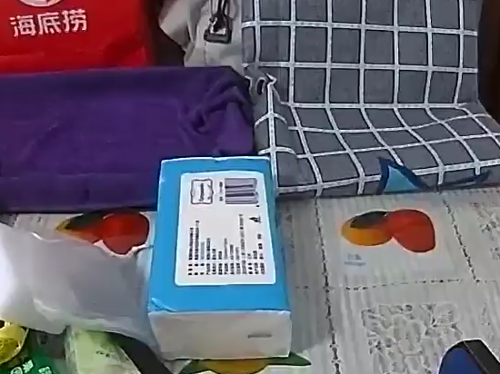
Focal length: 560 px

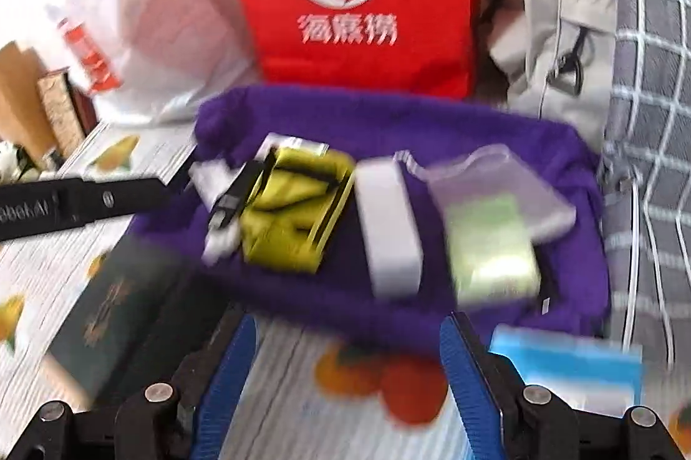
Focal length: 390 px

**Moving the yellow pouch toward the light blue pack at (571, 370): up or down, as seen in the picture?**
down

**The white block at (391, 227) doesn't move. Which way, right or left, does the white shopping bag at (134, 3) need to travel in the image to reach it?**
right

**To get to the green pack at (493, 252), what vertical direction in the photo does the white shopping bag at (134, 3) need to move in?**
down

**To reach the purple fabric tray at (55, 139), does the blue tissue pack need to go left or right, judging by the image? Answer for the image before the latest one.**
left

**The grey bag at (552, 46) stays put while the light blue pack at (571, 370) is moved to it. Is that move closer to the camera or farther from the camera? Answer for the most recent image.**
farther

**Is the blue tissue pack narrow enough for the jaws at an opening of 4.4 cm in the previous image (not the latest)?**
no

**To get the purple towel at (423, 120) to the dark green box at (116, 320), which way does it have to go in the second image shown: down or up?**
down

